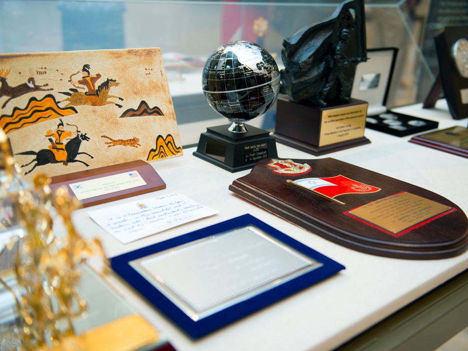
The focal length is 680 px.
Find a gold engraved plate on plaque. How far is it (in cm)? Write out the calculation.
Location: (400, 212)
Edge pixels: (348, 214), (453, 209)
Size in the image = sqrt((453 - 348)^2 + (214 - 209)^2) = 105 px
Physical size ≈ 12.9 cm
Depth = focal length * physical size / size in the image = 680 * 12.9 / 105 = 83.5 cm
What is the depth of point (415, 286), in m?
0.724
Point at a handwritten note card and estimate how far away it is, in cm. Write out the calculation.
Location: (148, 216)
Edge pixels: (97, 223), (216, 210)
Size in the image = sqrt((216 - 97)^2 + (223 - 210)^2) = 120 px
Physical size ≈ 14.7 cm
Depth = focal length * physical size / size in the image = 680 * 14.7 / 120 = 83.3 cm
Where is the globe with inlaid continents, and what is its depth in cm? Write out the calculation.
Location: (241, 82)
Edge pixels: (238, 132), (242, 40)
Size in the image = sqrt((242 - 238)^2 + (132 - 40)^2) = 92 px
Physical size ≈ 12.7 cm
Depth = focal length * physical size / size in the image = 680 * 12.7 / 92 = 93.9 cm
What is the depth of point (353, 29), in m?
1.084
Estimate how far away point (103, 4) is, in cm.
117.8
